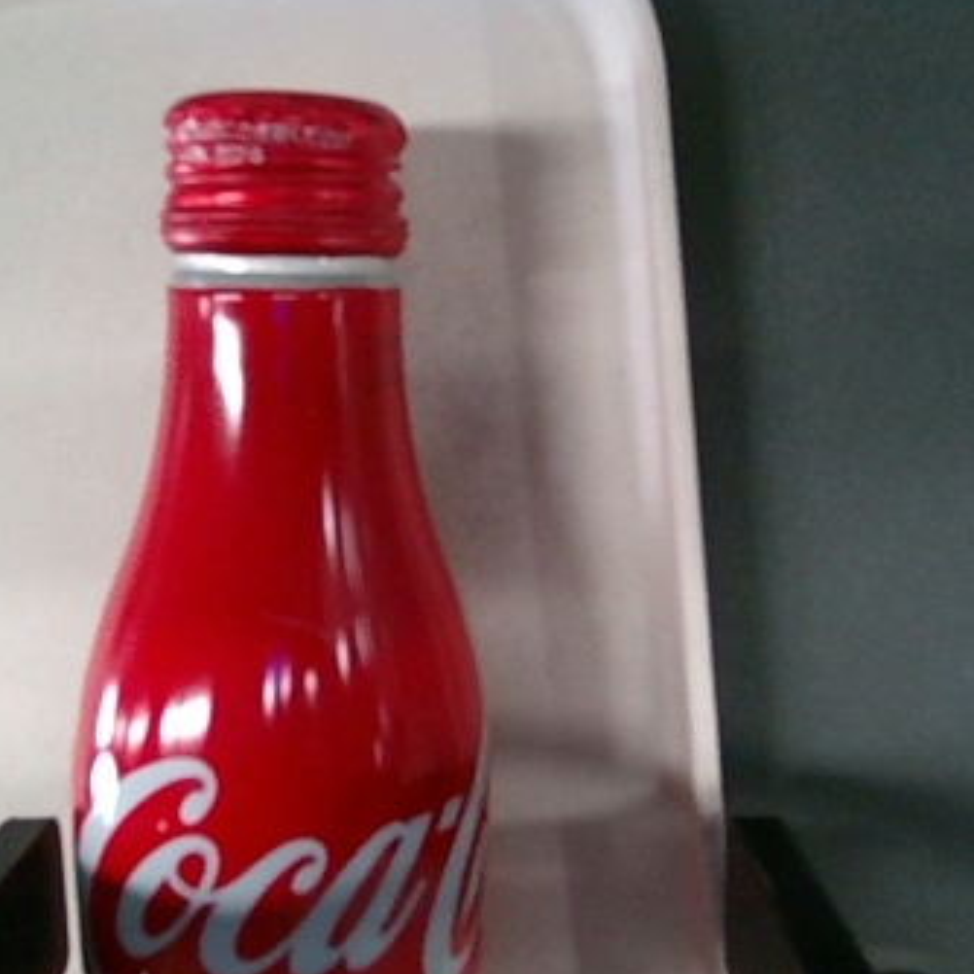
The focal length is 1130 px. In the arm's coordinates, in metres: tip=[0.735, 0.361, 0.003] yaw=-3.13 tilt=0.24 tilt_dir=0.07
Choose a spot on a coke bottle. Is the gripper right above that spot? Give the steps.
Coke bottle: pixel (281, 730)
Going straight down, the gripper lands at: (383, 839)
Error right in the image ≈ -0.003 m
Error up in the image ≈ 0.026 m
Image right, in the arm's axes = (cos(yaw), sin(yaw)) = (cos(-3.13), sin(-3.13)) = (-1.000, -0.012)
Image up, in the arm's axes = (-sin(yaw), cos(yaw)) = (0.012, -1.000)
Move = error right × image right + error up × image up = -0.003 × (-1.000, -0.012) + 0.026 × (0.012, -1.000) = (0.003, -0.026) m
Goal = tip + move = (0.735, 0.361) + (0.003, -0.026) = (0.738, 0.335) m
Distance to move = √(0.003² + (-0.026)²) = 0.026 m
Lined up (within 0.02 m)? 0.026 ≥ 0.02, so no
